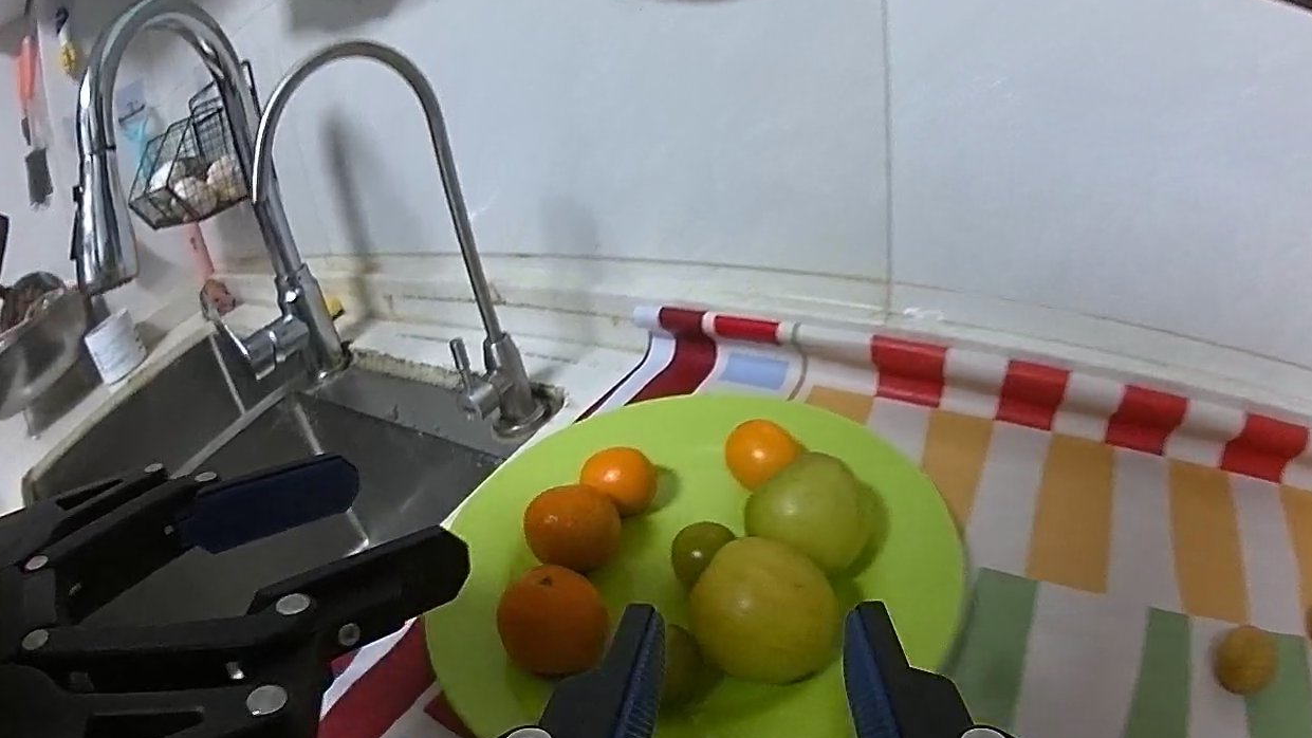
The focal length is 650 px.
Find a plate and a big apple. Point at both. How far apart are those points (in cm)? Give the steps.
Plate: pixel (912, 521), depth ≈ 26.6 cm
Big apple: pixel (767, 607), depth ≈ 20.2 cm
Gap in the image plane ≈ 6.5 cm
Depth gap = 26.6 - 20.2 = 6.4 cm
Straight-line distance = √(gap in the image plane² + depth gap²) = √(6.5² + 6.4²) = 9.1 cm
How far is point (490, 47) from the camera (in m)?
0.354
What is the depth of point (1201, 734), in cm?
18.2
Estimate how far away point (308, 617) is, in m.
0.095
